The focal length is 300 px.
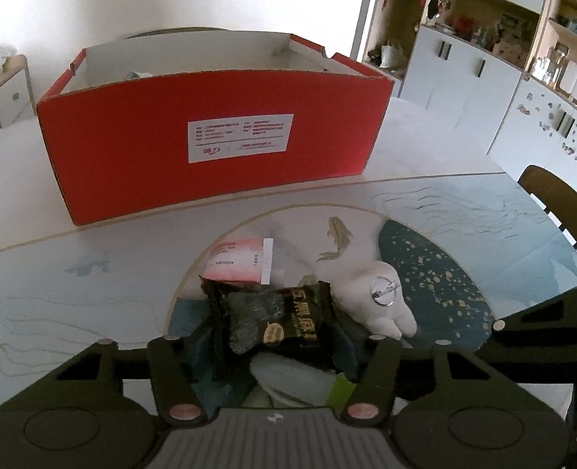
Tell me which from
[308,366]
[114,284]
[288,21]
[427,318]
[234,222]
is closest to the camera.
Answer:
[308,366]

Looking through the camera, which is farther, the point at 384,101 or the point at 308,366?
the point at 384,101

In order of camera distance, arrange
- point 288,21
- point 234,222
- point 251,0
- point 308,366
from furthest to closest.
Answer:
point 288,21, point 251,0, point 234,222, point 308,366

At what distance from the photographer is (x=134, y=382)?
0.130 m

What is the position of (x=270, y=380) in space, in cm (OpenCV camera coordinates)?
(-0.8, 6.9, 13.2)

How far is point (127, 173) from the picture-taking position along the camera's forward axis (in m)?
0.187

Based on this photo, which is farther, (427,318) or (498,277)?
(498,277)

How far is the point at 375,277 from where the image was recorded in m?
0.172

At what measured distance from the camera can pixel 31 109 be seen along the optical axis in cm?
68.8

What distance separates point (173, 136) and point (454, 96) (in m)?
2.269

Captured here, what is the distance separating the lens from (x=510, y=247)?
0.885ft

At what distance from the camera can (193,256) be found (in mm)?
196

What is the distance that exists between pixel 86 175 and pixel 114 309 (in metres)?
0.093

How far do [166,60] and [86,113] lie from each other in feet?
0.704

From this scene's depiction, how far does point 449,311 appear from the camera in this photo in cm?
19.6

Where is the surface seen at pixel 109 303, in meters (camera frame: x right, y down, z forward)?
(-0.110, 0.041, 0.159)

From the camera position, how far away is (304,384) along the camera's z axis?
125 mm

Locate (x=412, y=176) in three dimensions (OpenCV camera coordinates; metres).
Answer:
(0.143, -0.068, 0.326)

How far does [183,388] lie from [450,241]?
262 millimetres

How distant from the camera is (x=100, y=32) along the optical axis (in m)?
0.684

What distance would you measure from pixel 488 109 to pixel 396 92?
932mm

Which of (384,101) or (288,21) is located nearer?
(384,101)

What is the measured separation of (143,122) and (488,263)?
1.013 ft
